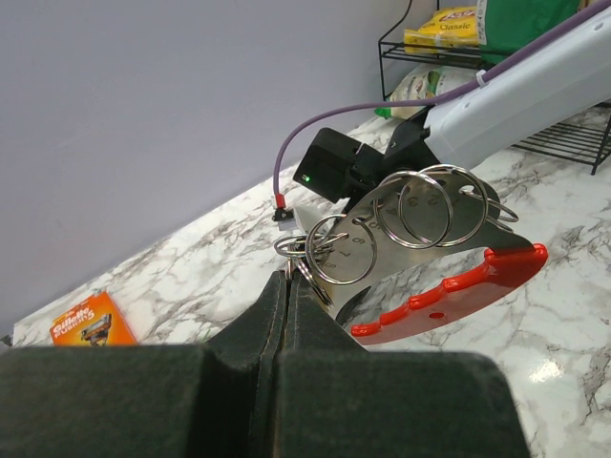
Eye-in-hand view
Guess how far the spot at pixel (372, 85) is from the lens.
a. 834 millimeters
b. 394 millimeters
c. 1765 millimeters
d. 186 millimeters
a.
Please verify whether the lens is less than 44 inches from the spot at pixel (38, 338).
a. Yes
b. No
a.
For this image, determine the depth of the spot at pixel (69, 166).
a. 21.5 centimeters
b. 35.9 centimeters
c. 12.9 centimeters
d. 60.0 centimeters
d.
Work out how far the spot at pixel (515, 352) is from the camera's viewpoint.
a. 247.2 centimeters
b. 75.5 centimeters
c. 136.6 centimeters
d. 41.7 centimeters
d.
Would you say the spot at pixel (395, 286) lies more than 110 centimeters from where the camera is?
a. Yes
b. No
b.
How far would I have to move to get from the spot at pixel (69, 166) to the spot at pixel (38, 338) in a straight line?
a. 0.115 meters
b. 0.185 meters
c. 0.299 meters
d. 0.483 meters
c.
